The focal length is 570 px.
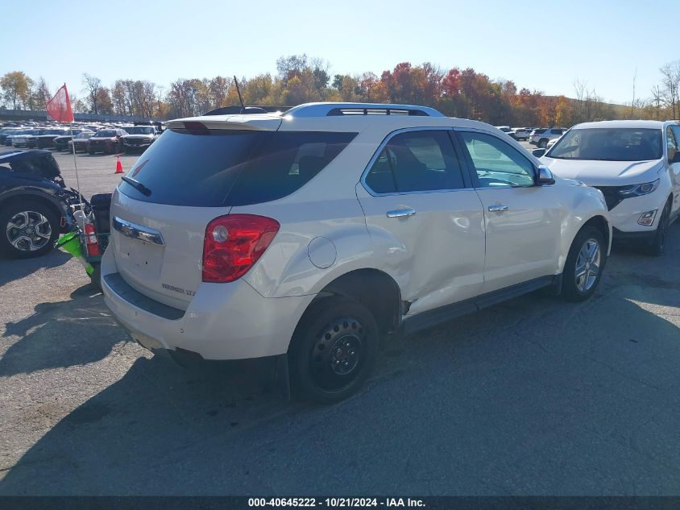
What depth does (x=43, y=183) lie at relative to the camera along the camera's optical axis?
794 cm

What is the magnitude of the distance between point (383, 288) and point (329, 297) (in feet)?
1.56

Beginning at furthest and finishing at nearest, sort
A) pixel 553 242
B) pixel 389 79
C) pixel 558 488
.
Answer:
pixel 389 79
pixel 553 242
pixel 558 488

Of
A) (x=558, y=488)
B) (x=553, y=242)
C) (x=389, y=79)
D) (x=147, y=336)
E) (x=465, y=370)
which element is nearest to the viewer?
(x=558, y=488)

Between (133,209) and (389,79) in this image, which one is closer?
(133,209)

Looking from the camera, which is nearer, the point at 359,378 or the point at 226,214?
the point at 226,214

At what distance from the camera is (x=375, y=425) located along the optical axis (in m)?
3.53

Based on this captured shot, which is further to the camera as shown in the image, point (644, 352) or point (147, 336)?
point (644, 352)

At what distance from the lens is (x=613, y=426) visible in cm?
350

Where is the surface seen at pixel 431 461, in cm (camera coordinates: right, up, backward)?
(51, -114, -314)

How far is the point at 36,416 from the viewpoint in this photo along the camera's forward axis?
3630 millimetres

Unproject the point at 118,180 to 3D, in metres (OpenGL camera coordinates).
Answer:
(-7.42, 2.51, -18.97)

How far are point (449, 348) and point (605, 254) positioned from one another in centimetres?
243

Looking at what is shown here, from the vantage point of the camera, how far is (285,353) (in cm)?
337

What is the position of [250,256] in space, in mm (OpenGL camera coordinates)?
(-496, -9, -3131)

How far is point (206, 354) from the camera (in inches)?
127

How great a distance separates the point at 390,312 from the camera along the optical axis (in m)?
4.03

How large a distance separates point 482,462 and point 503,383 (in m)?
1.05

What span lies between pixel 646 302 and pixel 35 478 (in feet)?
18.6

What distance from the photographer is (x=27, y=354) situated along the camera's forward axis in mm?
4592

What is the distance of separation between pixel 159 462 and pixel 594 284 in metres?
4.66

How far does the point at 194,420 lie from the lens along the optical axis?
3.59 metres

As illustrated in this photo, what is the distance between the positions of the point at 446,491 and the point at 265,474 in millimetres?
954
